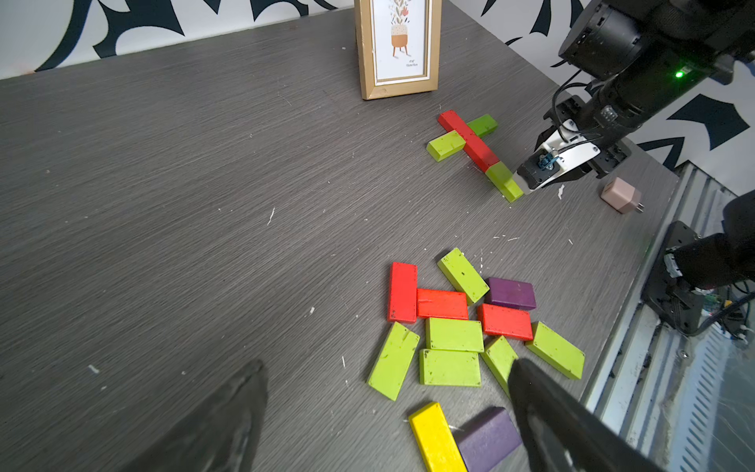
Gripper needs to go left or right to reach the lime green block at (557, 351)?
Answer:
The lime green block at (557, 351)? right.
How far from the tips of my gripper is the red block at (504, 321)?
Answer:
The red block at (504, 321) is 242 millimeters away.
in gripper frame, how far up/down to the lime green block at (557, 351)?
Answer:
It's 158 millimeters down in the gripper's frame.
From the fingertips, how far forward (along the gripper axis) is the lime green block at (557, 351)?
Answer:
138 millimeters.
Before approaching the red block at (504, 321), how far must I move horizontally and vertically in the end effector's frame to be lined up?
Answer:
Go 133 millimeters right and 132 millimeters down.
